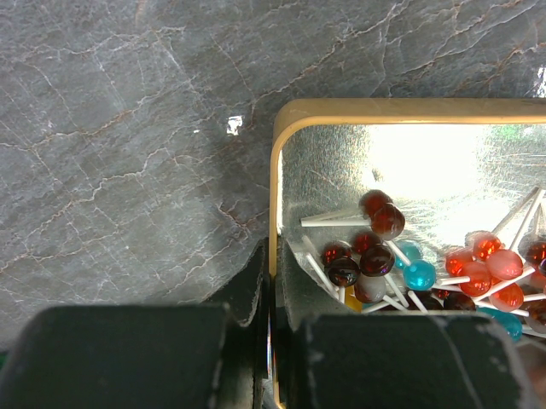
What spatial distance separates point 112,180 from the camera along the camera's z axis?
14.8 centimetres

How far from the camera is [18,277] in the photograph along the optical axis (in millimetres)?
165

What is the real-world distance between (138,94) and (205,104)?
0.027m

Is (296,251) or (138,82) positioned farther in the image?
(296,251)

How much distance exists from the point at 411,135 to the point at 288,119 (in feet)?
0.195

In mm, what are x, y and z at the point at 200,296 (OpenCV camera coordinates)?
(-39, 46, 168)

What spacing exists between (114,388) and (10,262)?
0.579 feet

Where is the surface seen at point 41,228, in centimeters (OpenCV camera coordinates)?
(-11.2, 1.1, 15.6)

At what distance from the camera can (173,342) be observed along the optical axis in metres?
0.032

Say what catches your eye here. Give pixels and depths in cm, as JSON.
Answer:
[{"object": "tin", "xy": [409, 163], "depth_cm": 14.7}]

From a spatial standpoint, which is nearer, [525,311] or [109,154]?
[109,154]

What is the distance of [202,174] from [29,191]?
0.080m

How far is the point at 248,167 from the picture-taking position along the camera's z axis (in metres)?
0.146

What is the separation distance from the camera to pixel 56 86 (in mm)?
135

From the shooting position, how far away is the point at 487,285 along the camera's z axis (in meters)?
0.158

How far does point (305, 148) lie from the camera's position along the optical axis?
14.5cm

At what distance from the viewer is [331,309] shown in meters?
0.075
